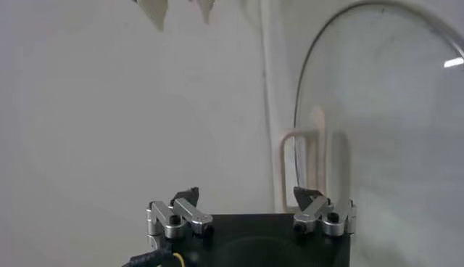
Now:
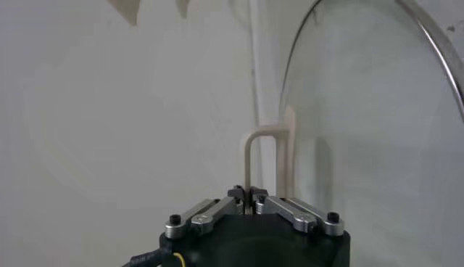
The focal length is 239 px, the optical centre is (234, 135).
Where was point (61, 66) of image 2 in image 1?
[80, 67]
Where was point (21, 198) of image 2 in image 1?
[41, 193]
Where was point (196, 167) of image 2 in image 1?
[208, 165]
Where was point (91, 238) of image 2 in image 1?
[107, 232]
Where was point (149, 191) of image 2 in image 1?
[163, 188]
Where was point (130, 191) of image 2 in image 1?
[145, 187]
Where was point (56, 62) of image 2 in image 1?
[76, 62]
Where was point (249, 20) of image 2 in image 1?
[260, 23]
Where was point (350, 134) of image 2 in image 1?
[367, 132]
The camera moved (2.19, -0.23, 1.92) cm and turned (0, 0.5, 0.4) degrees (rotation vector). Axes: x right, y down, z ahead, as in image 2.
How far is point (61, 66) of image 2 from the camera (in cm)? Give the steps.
In image 1: (80, 67)
Lens distortion: small
Corrected for the turn = (80, 67) rotated by (0, -0.5, -0.4) degrees = (77, 68)
Parallax in x = 77 - 61 = 16 px
Pixels from centre = 77 - 234 = -157 px
Depth = (focal length × move right - pixels from centre × move ahead) / parallax = (239 × 2.19 - (-157) × 1.92) / 16 = (523.41 - (-301.44)) / 16 = 824.85 / 16 = 51.6 cm
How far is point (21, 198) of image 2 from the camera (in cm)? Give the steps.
In image 1: (41, 193)
Lens distortion: small
Corrected for the turn = (41, 193) rotated by (0, -0.5, -0.4) degrees = (38, 195)
Parallax in x = 38 - 21 = 17 px
Pixels from centre = 38 - 234 = -196 px
Depth = (focal length × move right - pixels from centre × move ahead) / parallax = (239 × 2.19 - (-196) × 1.92) / 17 = (523.41 - (-376.32)) / 17 = 899.73 / 17 = 52.9 cm
